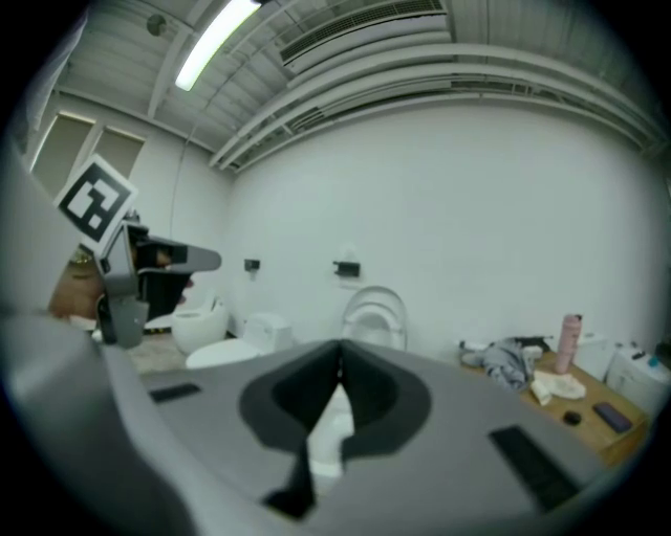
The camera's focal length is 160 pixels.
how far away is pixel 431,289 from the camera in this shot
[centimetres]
85.6 centimetres.
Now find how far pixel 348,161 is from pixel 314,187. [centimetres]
39.1 centimetres.
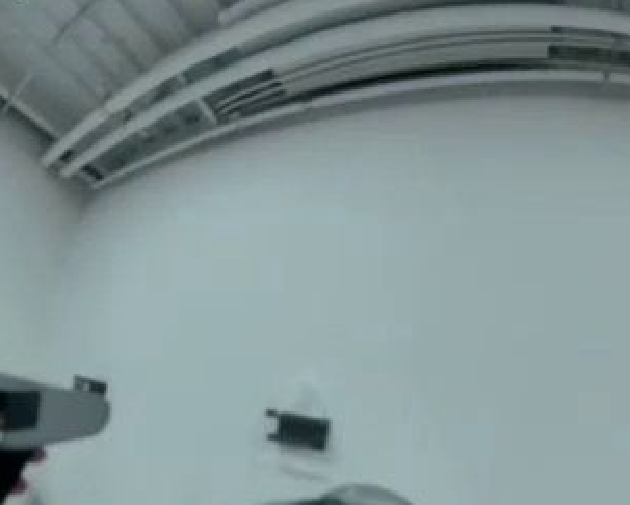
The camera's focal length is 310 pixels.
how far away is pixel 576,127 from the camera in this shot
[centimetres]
105.2 centimetres.
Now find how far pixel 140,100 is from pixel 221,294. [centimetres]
151.9 centimetres.
